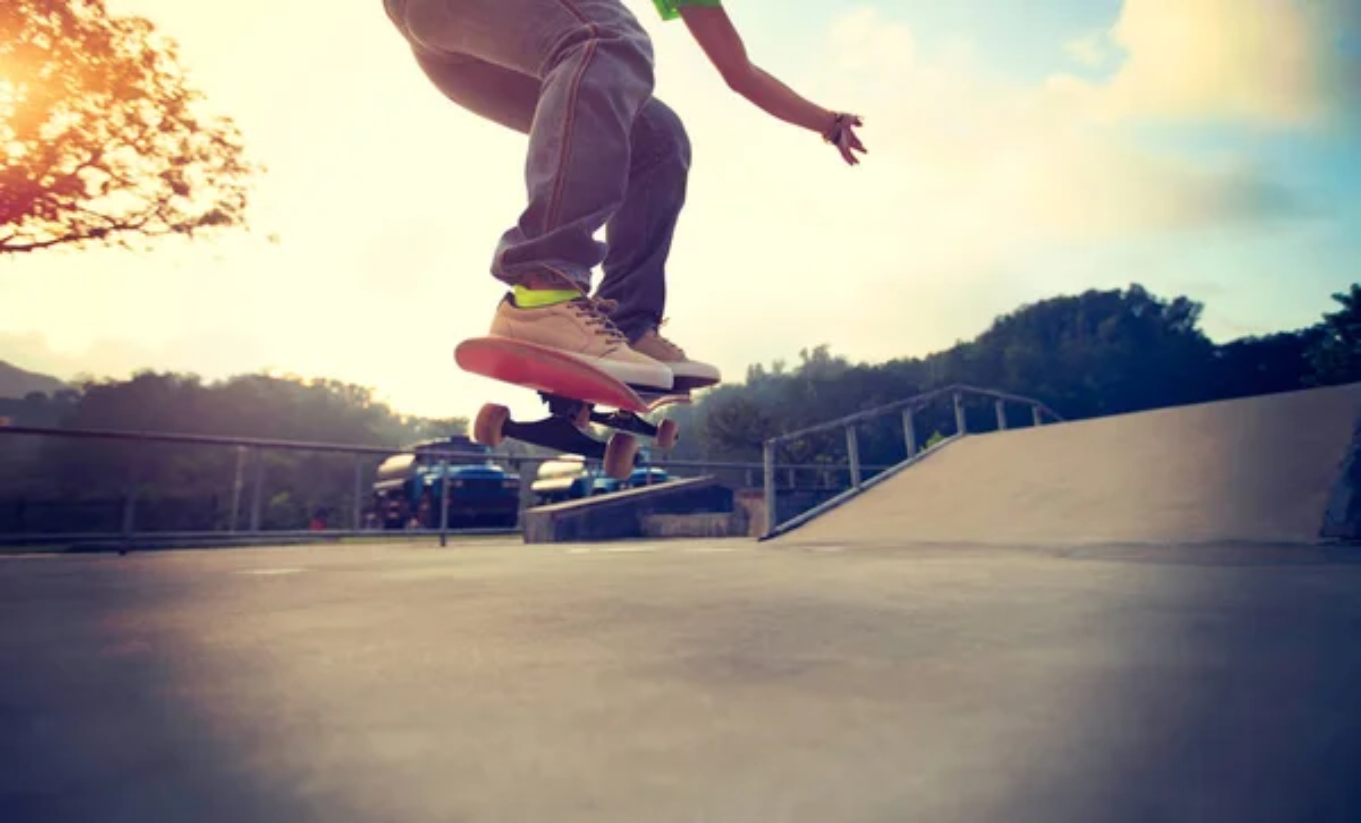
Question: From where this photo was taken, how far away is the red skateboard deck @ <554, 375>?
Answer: ~1.20 m

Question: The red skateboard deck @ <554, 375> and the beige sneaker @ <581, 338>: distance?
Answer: ~0.06 m

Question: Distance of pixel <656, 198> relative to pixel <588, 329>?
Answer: ~0.36 m

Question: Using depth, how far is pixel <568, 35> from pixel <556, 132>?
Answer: ~0.15 m

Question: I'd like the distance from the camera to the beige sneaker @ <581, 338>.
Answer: ~1.20 m

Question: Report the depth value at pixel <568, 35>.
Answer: ~1.22 m

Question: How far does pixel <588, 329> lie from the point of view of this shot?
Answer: ~1.21 m

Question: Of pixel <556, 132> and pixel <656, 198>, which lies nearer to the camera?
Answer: pixel <556, 132>

